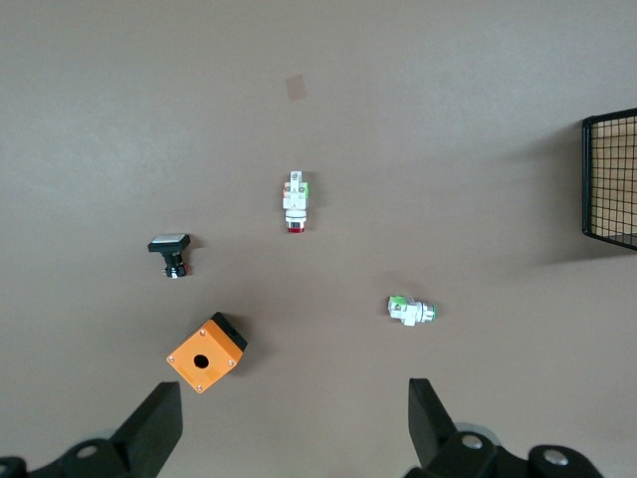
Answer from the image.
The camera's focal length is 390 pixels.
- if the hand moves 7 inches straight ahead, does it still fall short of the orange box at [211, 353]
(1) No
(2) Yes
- (2)
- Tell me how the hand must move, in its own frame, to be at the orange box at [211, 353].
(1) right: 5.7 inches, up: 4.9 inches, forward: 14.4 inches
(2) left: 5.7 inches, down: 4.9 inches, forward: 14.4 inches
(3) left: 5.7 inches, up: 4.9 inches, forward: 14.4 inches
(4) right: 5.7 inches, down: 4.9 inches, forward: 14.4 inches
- (2)
